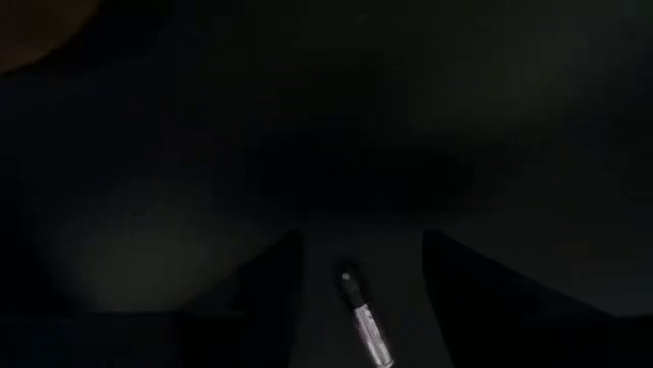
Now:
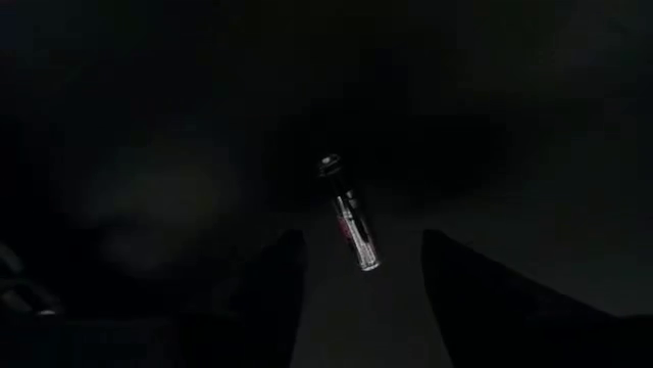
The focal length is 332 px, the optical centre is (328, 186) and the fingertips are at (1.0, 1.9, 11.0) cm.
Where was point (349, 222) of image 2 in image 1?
[366, 324]
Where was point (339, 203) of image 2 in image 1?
[356, 316]
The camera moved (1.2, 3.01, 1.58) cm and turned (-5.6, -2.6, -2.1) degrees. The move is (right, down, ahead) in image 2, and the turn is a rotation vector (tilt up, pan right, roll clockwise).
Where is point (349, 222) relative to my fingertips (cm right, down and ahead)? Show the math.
Same point in image 1: (366, 324)
Lens distortion: small
With the camera's turn undone = (366, 324) rotated by (5.6, 2.6, 2.1) degrees = (375, 290)
Shift in y = 290 − 222 = 68 px
Pixels from centre = 290 − 186 = 104 px
Depth = (focal length × move down − pixels from centre × move ahead) ÷ shift = (332 × 3.01 − 104 × 1.58) ÷ 68 = (999.32 − 164.32) ÷ 68 = 835 ÷ 68 = 12.3 cm
Right of the camera = (x − centre x) × depth ÷ focal length = (349 − 328) × 12.3 ÷ 332 = 0.8 cm
Down from the camera = (y − centre y) × depth ÷ focal length = (222 − 186) × 12.3 ÷ 332 = 1.3 cm
Offset = (right, down, depth) − fingertips = (0.8, 1.3, 12.3) − (1.0, 1.9, 11.0) = (-0.2, -0.6, 1.3) cm
Between the fingers? maybe
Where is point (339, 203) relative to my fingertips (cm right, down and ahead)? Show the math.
Same point in image 1: (356, 316)
Lens distortion: small
With the camera's turn undone = (356, 316) rotated by (5.6, 2.6, 2.1) degrees = (366, 282)
Shift in y = 282 − 203 = 79 px
Pixels from centre = 282 − 186 = 96 px
Depth = (focal length × move down − pixels from centre × move ahead) ÷ shift = (332 × 3.01 − 96 × 1.58) ÷ 79 = (999.32 − 151.68) ÷ 79 = 847.64 ÷ 79 = 10.7 cm
Right of the camera = (x − centre x) × depth ÷ focal length = (339 − 328) × 10.7 ÷ 332 = 0.4 cm
Down from the camera = (y − centre y) × depth ÷ focal length = (203 − 186) × 10.7 ÷ 332 = 0.5 cm
Offset = (right, down, depth) − fingertips = (0.4, 0.5, 10.7) − (1.0, 1.9, 11.0) = (-0.6, -1.4, -0.3) cm
Between the fingers? maybe
